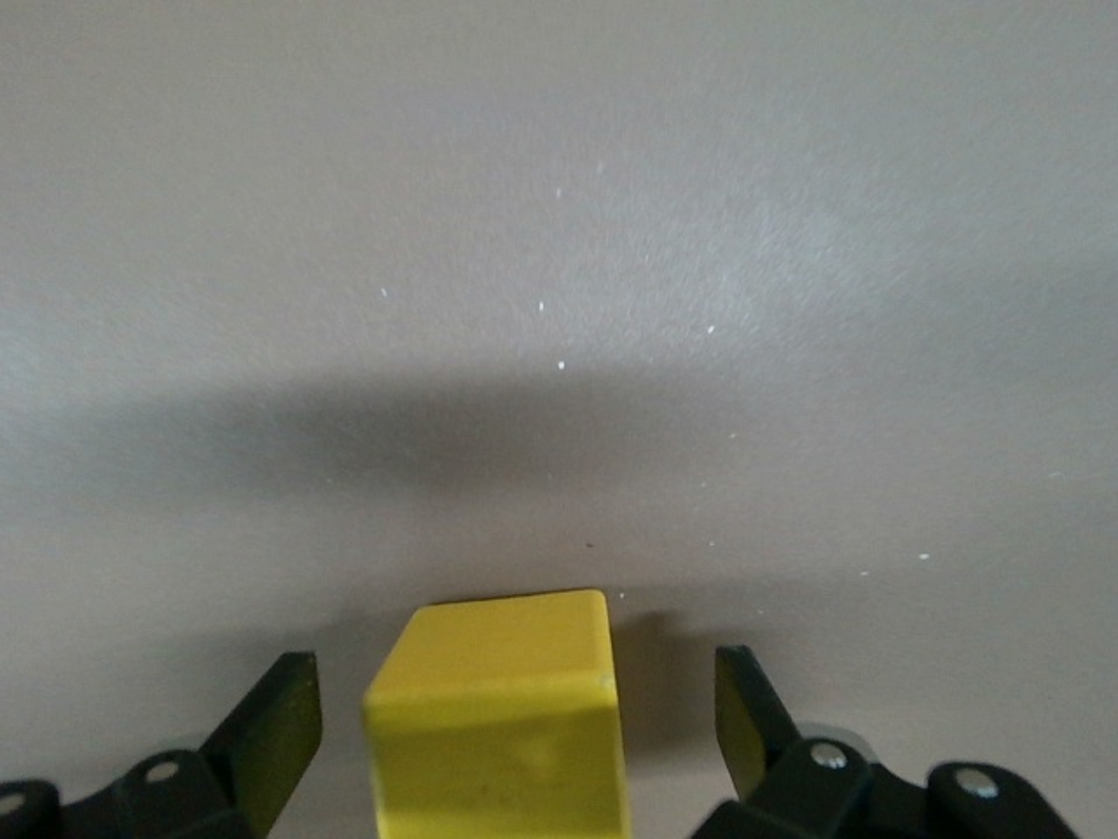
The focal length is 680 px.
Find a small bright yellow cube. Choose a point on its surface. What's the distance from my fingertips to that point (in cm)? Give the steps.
Where the fingertips would meet: pixel (518, 668), depth ≈ 16.4 cm
Small bright yellow cube: pixel (496, 717), depth ≈ 13.2 cm
Ahead = object depth - fingertip depth = 13.2 - 16.4 = -3.2 cm
Right of the fingertips ≈ -0.2 cm
Down from the fingertips ≈ -0.2 cm
Total distance = √(ahead² + right² + down²) = √((-3.2)² + (-0.2)² + (-0.2)²) = 3.2 cm
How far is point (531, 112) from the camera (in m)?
0.170
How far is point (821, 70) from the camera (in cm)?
16.7
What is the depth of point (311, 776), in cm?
18.9
